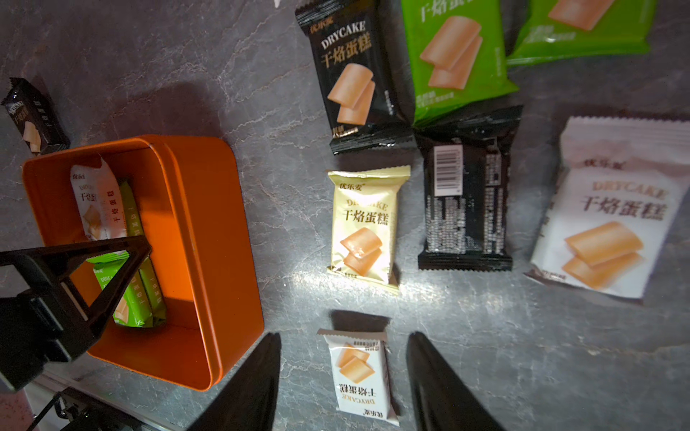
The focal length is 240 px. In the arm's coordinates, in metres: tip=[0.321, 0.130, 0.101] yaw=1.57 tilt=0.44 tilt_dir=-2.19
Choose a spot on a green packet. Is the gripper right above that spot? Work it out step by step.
Green packet: at (454, 30)
Where the gripper would land: (382, 268)
Offset right in the image ≈ 0.031 m
Offset up in the image ≈ 0.128 m
Image right, in the arm's axes = (cos(yaw), sin(yaw)) = (cos(1.57), sin(1.57)) = (0.001, 1.000)
Image up, in the arm's axes = (-sin(yaw), cos(yaw)) = (-1.000, 0.001)
Move = offset right × image right + offset up × image up = 0.031 × (0.001, 1.000) + 0.128 × (-1.000, 0.001) = (-0.128, 0.031) m
Goal = tip + move = (0.321, 0.130) + (-0.128, 0.031) = (0.193, 0.161) m
Distance to move = √((-0.128)² + 0.031²) = 0.132 m
Lined up (within 0.02 m)? 0.132 ≥ 0.02, so no
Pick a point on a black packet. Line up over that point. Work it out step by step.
Black packet: at (463, 147)
Where the gripper would land: (382, 268)
Offset right in the image ≈ 0.042 m
Offset up in the image ≈ 0.074 m
Image right, in the arm's axes = (cos(yaw), sin(yaw)) = (cos(1.57), sin(1.57)) = (0.001, 1.000)
Image up, in the arm's axes = (-sin(yaw), cos(yaw)) = (-1.000, 0.001)
Move = offset right × image right + offset up × image up = 0.042 × (0.001, 1.000) + 0.074 × (-1.000, 0.001) = (-0.074, 0.042) m
Goal = tip + move = (0.321, 0.130) + (-0.074, 0.042) = (0.247, 0.172) m
Distance to move = √((-0.074)² + 0.042²) = 0.085 m
Lined up to begin with (within 0.02 m)? 0.085 ≥ 0.02, so no
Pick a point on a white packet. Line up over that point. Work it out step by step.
White packet: at (358, 349)
Where the gripper would land: (382, 268)
Offset right in the image ≈ -0.016 m
Offset up in the image ≈ -0.066 m
Image right, in the arm's axes = (cos(yaw), sin(yaw)) = (cos(1.57), sin(1.57)) = (0.001, 1.000)
Image up, in the arm's axes = (-sin(yaw), cos(yaw)) = (-1.000, 0.001)
Move = offset right × image right + offset up × image up = -0.016 × (0.001, 1.000) + (-0.066) × (-1.000, 0.001) = (0.066, -0.016) m
Goal = tip + move = (0.321, 0.130) + (0.066, -0.016) = (0.387, 0.114) m
Distance to move = √(0.066² + (-0.016)²) = 0.068 m
Lined up to begin with (within 0.02 m)? 0.068 ≥ 0.02, so no
